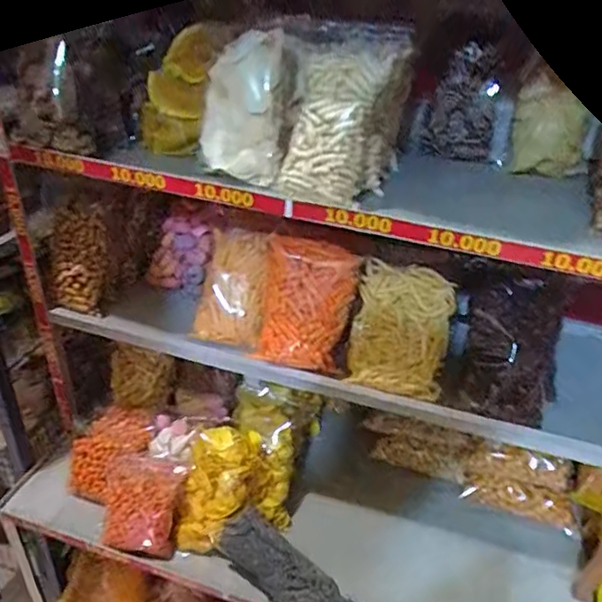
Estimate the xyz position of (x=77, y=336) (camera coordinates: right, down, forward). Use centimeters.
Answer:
(-50.6, 8.1, 121.0)

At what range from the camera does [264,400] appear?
3.520 ft

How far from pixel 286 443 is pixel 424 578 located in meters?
0.384

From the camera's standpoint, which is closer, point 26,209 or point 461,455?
point 26,209

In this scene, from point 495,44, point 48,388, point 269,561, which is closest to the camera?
point 495,44

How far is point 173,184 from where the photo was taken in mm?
722

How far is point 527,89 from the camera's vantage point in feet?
2.695

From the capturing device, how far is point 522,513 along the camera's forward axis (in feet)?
3.461

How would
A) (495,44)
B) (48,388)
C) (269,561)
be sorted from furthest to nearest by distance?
(48,388) → (269,561) → (495,44)

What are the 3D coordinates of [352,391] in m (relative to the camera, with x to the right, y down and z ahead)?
(0.086, 0.151, 0.887)

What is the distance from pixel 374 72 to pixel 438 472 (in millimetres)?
804

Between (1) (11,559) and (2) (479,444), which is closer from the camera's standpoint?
(2) (479,444)

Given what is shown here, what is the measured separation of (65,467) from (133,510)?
0.194 metres

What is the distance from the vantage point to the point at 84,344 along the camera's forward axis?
1.235m

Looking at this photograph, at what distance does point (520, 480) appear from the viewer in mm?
1027

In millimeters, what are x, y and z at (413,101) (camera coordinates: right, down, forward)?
(184, -326, 874)

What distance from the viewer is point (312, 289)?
84.4 centimetres

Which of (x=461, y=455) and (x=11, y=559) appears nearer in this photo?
(x=461, y=455)

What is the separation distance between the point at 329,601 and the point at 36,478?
1.974 ft

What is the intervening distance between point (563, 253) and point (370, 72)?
316 millimetres

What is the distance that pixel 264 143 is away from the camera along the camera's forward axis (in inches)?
28.19

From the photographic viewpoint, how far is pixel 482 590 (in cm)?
92.2

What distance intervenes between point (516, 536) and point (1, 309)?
1.091 m
